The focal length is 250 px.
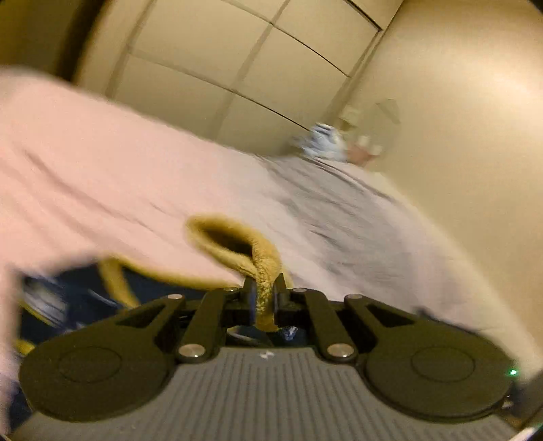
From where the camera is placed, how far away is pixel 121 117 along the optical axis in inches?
14.03

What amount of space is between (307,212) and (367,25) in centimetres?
164.5

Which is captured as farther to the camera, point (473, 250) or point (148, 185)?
point (473, 250)

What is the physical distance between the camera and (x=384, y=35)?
4.274 feet

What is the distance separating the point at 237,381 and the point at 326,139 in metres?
0.922

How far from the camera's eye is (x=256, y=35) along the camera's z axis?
121.8cm

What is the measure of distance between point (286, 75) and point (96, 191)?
1.494 metres

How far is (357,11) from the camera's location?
3.964 ft

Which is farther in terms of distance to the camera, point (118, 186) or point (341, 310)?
point (118, 186)

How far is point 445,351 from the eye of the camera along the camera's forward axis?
5.2 centimetres

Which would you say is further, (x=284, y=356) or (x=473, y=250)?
(x=473, y=250)

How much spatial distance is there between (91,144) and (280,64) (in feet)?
4.658

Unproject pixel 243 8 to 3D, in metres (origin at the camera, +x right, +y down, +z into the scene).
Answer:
(-0.126, -1.214, 1.092)

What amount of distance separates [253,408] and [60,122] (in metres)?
0.419

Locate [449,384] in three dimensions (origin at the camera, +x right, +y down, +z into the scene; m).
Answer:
(0.044, 0.039, 0.040)

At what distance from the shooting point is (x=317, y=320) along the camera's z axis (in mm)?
80

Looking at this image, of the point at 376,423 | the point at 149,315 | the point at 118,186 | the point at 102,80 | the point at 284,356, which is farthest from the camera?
the point at 102,80

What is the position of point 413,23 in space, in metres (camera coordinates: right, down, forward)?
(0.992, -1.331, 1.121)

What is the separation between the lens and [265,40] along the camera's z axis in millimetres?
1251

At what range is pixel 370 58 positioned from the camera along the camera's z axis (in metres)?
1.389

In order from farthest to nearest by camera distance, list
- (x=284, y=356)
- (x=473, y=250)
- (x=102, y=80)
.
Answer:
(x=102, y=80)
(x=473, y=250)
(x=284, y=356)

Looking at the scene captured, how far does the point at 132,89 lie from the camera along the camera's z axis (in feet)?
3.835

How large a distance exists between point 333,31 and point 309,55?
0.256 metres
